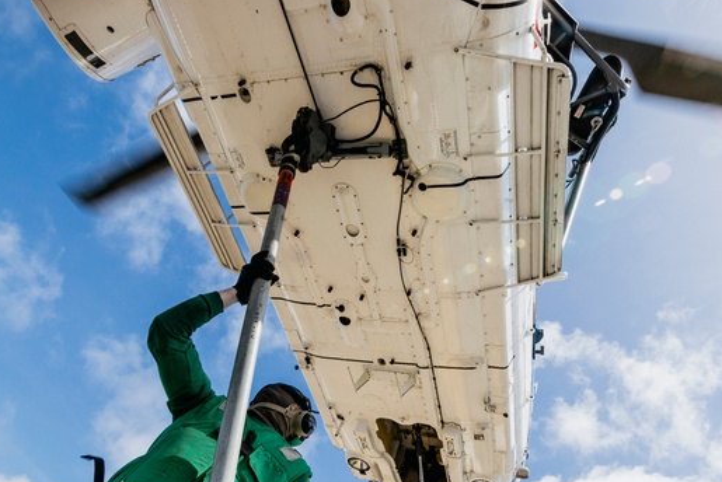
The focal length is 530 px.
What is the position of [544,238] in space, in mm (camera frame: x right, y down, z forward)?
(1386, -8, 3786)

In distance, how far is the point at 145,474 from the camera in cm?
231

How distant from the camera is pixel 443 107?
11.1 feet

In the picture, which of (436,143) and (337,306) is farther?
(337,306)

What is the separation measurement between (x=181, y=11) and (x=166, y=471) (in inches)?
106

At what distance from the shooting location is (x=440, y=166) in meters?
3.58

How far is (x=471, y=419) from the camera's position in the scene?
16.2ft

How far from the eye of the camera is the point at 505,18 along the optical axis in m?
3.13

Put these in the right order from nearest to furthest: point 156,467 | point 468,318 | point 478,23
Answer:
point 156,467, point 478,23, point 468,318

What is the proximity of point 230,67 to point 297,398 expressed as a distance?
7.14ft

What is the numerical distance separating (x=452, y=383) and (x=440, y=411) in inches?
17.9

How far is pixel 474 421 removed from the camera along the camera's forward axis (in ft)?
16.2

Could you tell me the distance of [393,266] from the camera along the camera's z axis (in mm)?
4188

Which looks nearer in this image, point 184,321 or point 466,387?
point 184,321

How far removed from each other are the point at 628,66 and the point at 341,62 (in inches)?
78.4

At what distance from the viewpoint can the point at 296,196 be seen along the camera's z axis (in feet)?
13.8

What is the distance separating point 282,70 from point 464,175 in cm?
136

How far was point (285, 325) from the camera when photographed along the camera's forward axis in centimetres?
513

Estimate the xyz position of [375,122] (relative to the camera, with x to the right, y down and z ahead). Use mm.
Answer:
(126, -769, 3599)

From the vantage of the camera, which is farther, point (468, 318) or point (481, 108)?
point (468, 318)

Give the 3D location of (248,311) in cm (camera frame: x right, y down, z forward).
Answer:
(-43, 30, 227)

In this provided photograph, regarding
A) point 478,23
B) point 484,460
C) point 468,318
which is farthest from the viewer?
point 484,460

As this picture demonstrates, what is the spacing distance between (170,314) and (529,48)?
2.63m
